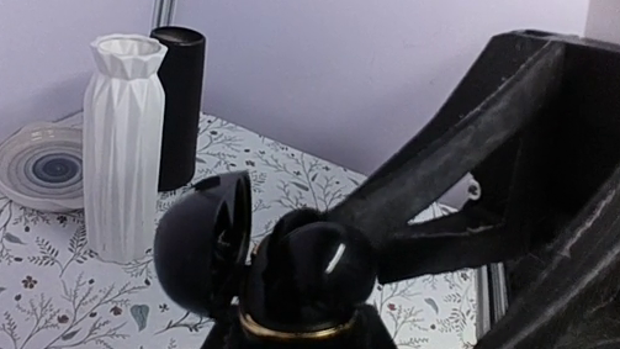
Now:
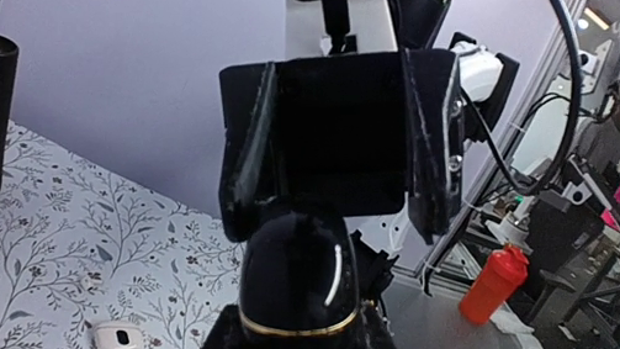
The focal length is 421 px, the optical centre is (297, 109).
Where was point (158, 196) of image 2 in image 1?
[352, 174]
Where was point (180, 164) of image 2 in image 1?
[373, 141]
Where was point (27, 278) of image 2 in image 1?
hidden
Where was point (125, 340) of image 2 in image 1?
hidden
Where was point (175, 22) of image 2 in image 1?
out of view
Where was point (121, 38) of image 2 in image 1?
[303, 21]
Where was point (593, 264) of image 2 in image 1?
out of view
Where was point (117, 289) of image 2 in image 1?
hidden
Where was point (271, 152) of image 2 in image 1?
moved
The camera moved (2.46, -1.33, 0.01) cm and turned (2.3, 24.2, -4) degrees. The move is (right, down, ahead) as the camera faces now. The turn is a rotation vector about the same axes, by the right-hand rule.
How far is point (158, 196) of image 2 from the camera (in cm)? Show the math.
In image 1: (352, 174)
Lens distortion: too large to triangulate
Depth ≈ 69.4 cm
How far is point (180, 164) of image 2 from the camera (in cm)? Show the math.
In image 1: (373, 141)
Lens distortion: small
Without the rotation = (373, 141) rotated by (-2.3, -24.2, 4) degrees = (189, 158)
Parallax in x = 189 - 180 = 9 px, too small to triangulate
Depth ≈ 74.1 cm
